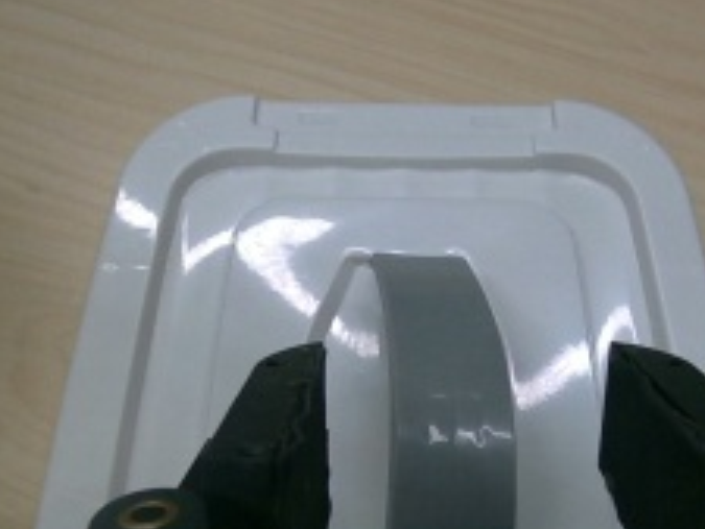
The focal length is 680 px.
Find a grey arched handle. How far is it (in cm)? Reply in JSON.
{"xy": [443, 430], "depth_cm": 12.5}
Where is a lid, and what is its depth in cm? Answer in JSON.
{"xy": [211, 364], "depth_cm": 17.9}
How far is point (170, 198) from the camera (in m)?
0.195
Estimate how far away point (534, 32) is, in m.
0.238
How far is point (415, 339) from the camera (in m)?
0.135
